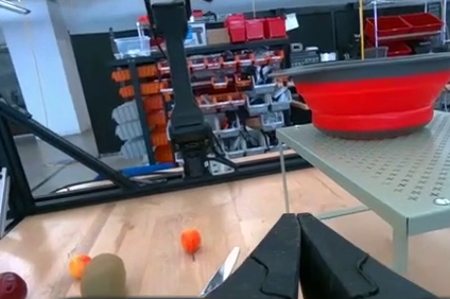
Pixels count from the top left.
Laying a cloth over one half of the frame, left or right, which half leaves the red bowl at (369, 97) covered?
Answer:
Right
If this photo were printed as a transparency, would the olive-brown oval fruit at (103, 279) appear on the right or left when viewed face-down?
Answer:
Right
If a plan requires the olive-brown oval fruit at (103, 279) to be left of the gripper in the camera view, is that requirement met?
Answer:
Yes
